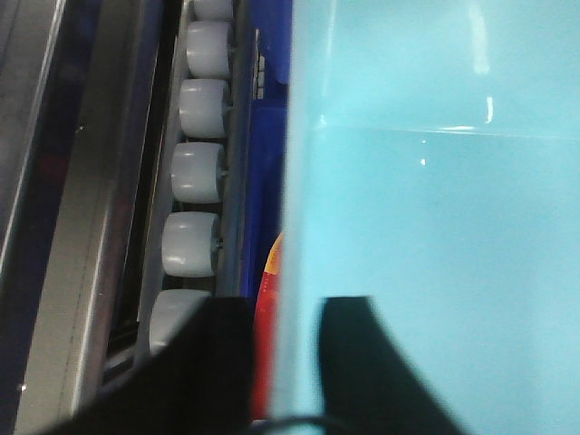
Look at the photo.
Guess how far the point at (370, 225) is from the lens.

22.5 centimetres.

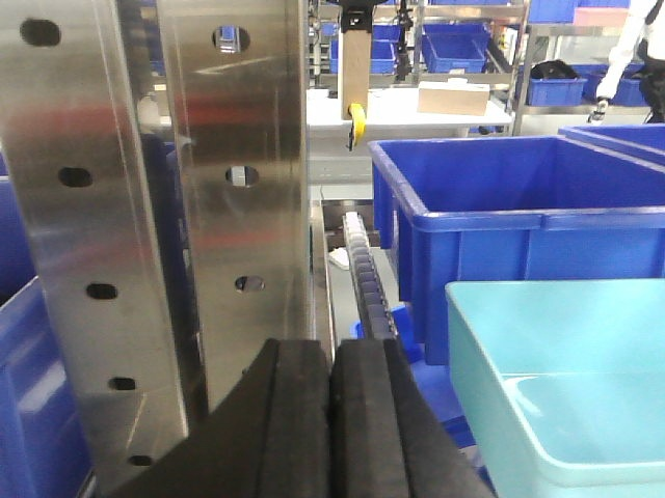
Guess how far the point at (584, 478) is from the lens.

26.6 centimetres.

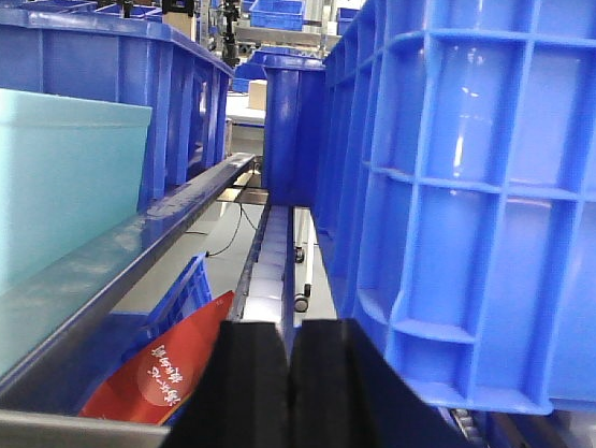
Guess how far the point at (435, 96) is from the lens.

18.7 centimetres.

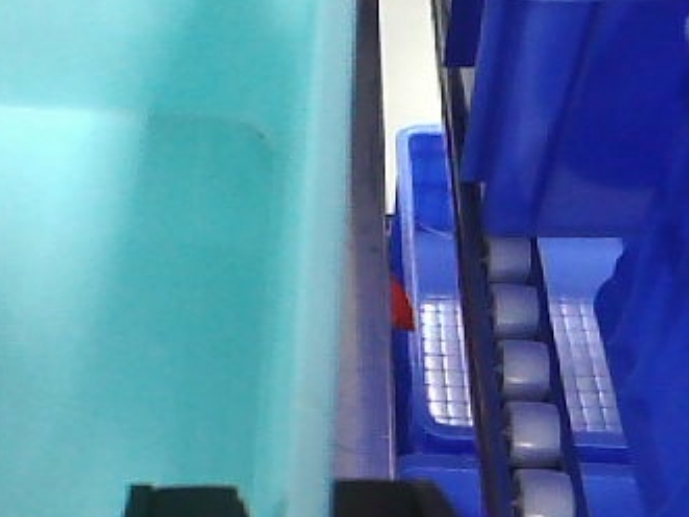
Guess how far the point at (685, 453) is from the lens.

41.3 centimetres.

